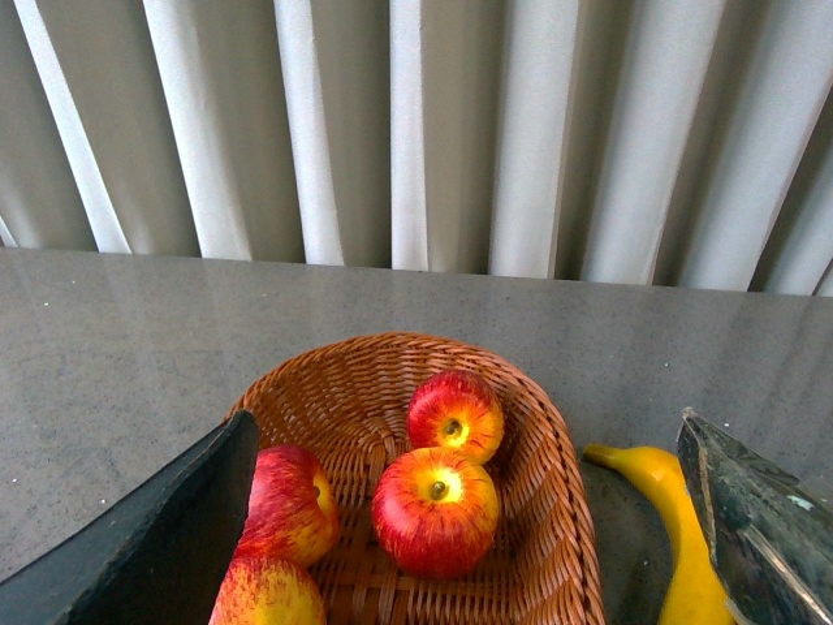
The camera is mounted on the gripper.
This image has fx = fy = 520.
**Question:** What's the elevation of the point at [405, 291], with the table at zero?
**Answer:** Its height is 0.0 centimeters.

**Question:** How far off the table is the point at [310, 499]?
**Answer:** It's 8.0 centimeters up.

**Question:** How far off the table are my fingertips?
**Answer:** The tips are 23.8 centimeters up.

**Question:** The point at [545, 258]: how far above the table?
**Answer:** Its height is 2.9 centimeters.

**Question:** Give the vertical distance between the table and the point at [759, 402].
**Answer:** It's 0.0 centimeters up.

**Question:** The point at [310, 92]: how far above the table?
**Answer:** Its height is 22.6 centimeters.

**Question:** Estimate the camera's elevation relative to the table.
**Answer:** It's 30.9 centimeters up.

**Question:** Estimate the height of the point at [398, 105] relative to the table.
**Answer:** It's 21.3 centimeters up.

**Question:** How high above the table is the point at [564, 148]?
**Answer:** Its height is 17.1 centimeters.

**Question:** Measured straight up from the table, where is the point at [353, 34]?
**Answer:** Its height is 28.3 centimeters.

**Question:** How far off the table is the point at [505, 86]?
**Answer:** It's 23.3 centimeters up.

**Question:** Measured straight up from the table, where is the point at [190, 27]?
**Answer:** It's 28.9 centimeters up.

